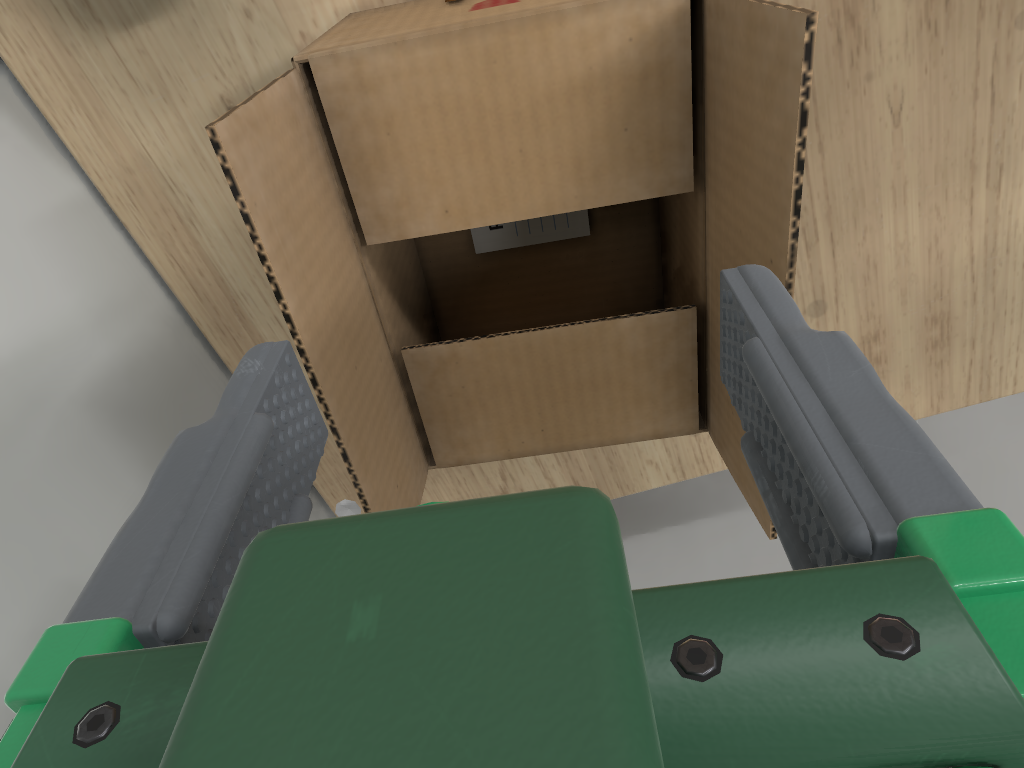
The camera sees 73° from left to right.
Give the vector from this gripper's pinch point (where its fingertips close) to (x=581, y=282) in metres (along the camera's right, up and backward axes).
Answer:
(0.048, 0.064, -0.316)

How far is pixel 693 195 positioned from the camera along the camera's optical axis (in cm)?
33.2

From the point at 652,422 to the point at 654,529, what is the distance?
66.8 centimetres

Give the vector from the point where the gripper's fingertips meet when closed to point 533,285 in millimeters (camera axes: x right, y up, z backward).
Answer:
(15, 62, -317)

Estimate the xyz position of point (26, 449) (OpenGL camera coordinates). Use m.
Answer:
(-0.242, -0.033, -0.344)

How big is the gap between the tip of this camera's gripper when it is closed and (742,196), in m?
0.154

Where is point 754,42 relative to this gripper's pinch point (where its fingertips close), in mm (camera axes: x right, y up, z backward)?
(81, 107, -70)

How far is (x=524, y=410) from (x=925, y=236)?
303 mm

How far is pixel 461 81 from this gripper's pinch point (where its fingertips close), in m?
0.172

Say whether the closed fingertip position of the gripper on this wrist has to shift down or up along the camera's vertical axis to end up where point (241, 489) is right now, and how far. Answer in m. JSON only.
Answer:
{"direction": "down", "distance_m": 0.024}

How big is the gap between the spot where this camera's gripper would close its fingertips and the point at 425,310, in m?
0.309

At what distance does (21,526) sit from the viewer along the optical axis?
0.329 meters

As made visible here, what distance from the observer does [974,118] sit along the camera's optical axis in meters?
0.418

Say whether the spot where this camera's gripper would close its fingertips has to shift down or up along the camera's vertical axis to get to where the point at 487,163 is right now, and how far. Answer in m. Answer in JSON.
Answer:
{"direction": "up", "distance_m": 0.090}

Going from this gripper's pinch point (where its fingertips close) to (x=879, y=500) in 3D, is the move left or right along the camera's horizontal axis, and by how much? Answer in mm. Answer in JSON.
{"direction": "right", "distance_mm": 48}

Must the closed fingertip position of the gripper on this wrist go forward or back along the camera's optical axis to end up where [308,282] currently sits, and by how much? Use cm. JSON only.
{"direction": "forward", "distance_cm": 10.7}

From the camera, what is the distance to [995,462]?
90.2 cm

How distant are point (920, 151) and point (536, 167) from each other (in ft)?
0.912

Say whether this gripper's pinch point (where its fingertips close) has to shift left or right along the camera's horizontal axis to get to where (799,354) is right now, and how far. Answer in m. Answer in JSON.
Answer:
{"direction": "right", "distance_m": 0.049}

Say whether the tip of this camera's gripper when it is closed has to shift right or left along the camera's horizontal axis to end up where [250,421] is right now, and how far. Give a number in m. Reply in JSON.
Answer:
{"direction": "left", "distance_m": 0.049}
